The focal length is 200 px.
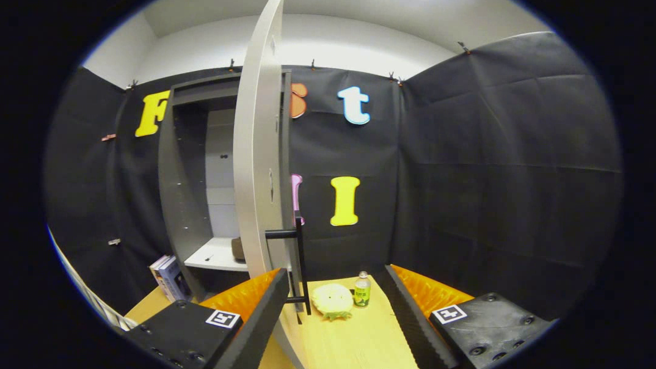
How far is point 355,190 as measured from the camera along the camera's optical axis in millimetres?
981

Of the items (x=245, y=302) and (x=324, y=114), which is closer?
(x=245, y=302)

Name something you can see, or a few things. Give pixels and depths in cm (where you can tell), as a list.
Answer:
- grey shoe cabinet [184,203]: 51.2 cm
- wooden table [343,349]
- yellow shoe [333,302]: 60.1 cm
- green-labelled bottle [361,289]: 63.2 cm
- white shelf [215,256]: 52.4 cm

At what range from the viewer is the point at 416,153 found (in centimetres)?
92.2

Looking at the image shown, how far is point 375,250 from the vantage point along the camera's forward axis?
103.4cm

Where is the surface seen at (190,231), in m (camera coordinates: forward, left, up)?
(0.529, 0.452, -0.174)

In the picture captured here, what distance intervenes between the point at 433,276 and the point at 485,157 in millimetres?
665

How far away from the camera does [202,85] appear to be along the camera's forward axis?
1.276ft

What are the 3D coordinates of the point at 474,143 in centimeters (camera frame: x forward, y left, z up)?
(58.9, -54.8, 18.0)

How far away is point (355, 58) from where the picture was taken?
93.3cm

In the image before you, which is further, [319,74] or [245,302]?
[319,74]

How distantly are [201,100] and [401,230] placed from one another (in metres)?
1.100

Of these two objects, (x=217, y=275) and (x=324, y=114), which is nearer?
(x=217, y=275)

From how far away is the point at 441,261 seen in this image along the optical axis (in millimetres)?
745

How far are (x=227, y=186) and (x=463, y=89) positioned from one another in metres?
1.053

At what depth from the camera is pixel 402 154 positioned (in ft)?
3.371

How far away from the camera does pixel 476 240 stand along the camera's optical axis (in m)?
0.581

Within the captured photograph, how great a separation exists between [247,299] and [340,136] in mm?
923
